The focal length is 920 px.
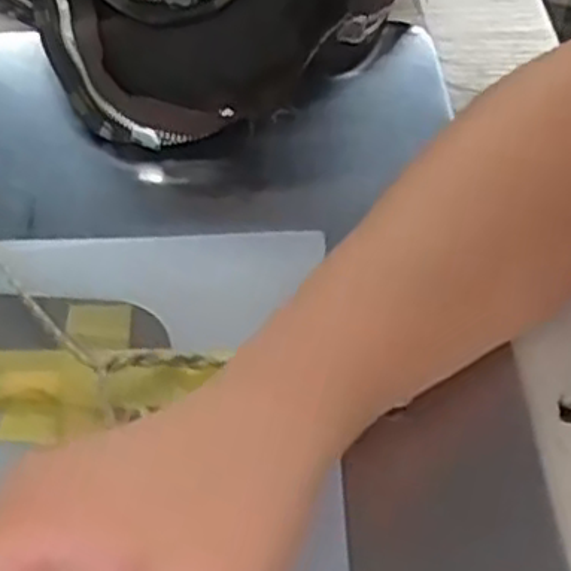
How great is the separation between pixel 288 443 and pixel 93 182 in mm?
192

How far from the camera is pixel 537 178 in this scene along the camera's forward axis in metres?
0.32

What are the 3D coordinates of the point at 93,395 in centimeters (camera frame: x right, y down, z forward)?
(-6.8, 3.9, 32.2)

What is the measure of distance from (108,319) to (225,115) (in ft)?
0.36

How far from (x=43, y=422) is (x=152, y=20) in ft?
0.62

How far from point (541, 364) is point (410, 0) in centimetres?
21.9

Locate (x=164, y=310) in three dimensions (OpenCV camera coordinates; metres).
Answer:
(-0.047, 0.010, 0.355)

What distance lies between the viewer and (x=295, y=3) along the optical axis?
400mm

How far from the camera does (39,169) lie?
394mm

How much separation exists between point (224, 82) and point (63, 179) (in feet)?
0.27

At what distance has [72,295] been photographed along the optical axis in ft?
1.17

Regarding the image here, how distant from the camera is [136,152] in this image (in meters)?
0.41

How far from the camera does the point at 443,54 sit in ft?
1.55

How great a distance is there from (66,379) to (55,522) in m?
0.12

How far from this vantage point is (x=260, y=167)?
1.384 feet

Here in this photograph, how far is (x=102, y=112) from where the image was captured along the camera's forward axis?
1.327ft

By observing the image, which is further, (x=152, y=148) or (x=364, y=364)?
(x=152, y=148)

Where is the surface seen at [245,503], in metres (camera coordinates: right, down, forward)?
(-0.010, 0.053, 0.229)

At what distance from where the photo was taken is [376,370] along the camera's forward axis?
29.1cm
